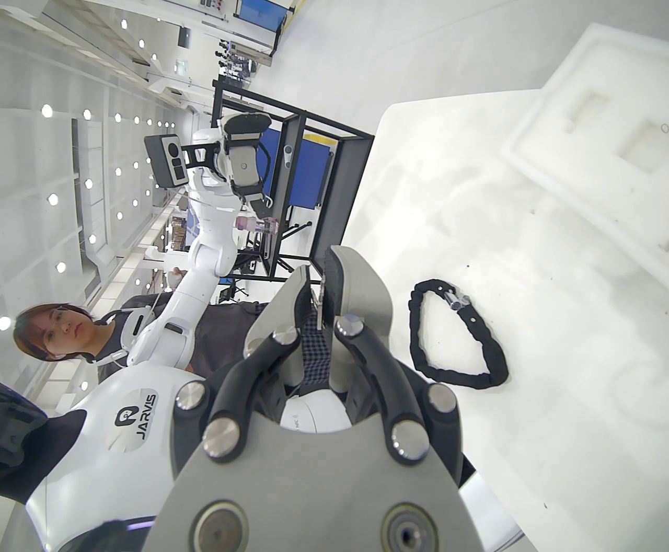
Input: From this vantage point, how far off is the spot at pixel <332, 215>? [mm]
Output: 1407
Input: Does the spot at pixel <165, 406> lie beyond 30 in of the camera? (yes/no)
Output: No.
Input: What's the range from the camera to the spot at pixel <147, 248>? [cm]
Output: 578.3
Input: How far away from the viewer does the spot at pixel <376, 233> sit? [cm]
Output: 74.1
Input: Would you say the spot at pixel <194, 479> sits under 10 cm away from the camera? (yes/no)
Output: Yes.
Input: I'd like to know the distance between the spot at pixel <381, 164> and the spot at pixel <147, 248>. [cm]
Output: 664.9
